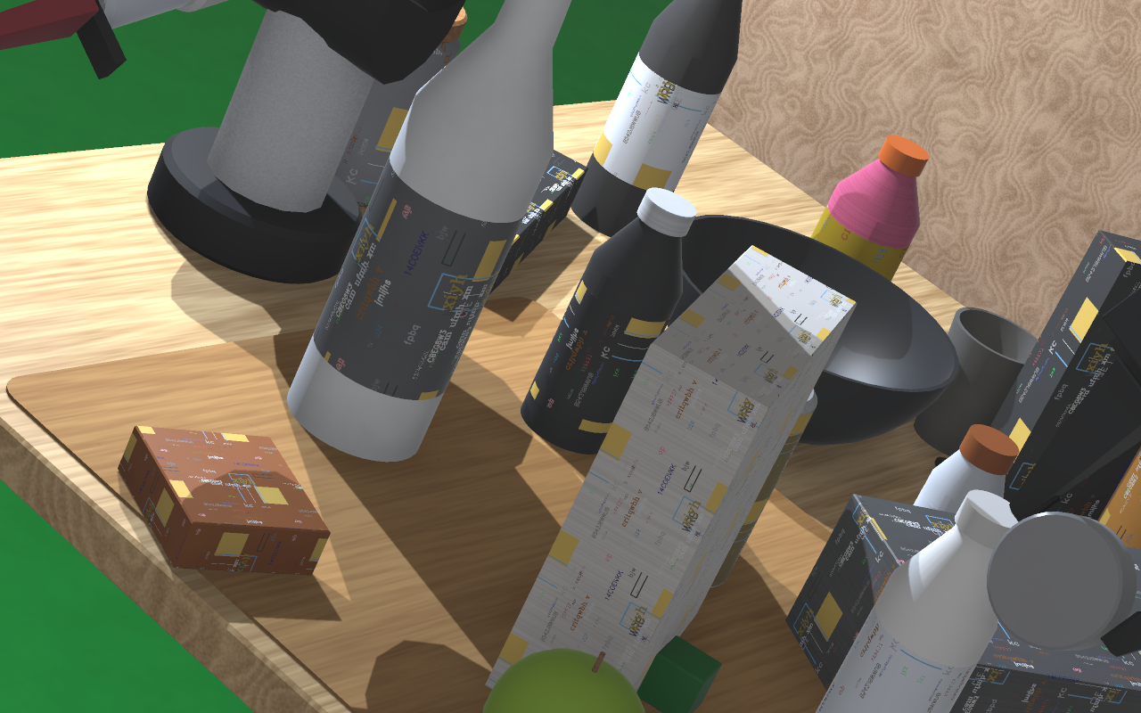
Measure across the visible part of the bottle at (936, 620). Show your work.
Actual size ≈ 5.5 cm
Edge pixels: (882, 590), (985, 647)
Size in pixels = √((985 - 882)² + (647 - 590)²) = 118 px
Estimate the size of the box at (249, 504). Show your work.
Actual size ≈ 8.7 cm
Edge pixels: (133, 494), (315, 510)
Size in pixels = √((315 - 133)² + (510 - 494)²) = 183 px
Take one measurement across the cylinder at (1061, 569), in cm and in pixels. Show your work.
Actual size ≈ 5.2 cm
Edge pixels: (1061, 512), (1061, 650)
Size in pixels = 650 - 512 = 138 px
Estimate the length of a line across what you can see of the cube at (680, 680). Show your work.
Actual size ≈ 3.0 cm
Edge pixels: (652, 663), (705, 695)
Size in pixels = √((705 - 652)² + (695 - 663)²) = 62 px
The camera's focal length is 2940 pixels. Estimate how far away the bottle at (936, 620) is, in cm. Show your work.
Depth = focal length · actual size / size in pixels = 2940 · 5.5 / 118 = 137.0 cm
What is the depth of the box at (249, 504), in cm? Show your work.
Depth = focal length · actual size / size in pixels = 2940 · 8.7 / 183 = 139.8 cm
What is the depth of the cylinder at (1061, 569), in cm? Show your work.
Depth = focal length · actual size / size in pixels = 2940 · 5.2 / 138 = 110.8 cm
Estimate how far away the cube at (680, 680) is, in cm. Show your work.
Depth = focal length · actual size / size in pixels = 2940 · 3.0 / 62 = 142.3 cm
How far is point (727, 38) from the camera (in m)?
1.887
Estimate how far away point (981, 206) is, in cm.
207.3
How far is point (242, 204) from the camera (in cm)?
166.9
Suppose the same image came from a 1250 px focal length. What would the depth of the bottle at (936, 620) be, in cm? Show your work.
Depth = focal length · actual size / size in pixels = 1250 · 5.5 / 118 = 58.3 cm
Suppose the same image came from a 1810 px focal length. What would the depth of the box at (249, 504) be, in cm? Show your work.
Depth = focal length · actual size / size in pixels = 1810 · 8.7 / 183 = 86.0 cm
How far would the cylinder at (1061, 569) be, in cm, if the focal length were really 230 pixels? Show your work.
Depth = focal length · actual size / size in pixels = 230 · 5.2 / 138 = 8.7 cm
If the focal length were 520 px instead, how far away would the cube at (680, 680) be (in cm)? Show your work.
Depth = focal length · actual size / size in pixels = 520 · 3.0 / 62 = 25.2 cm
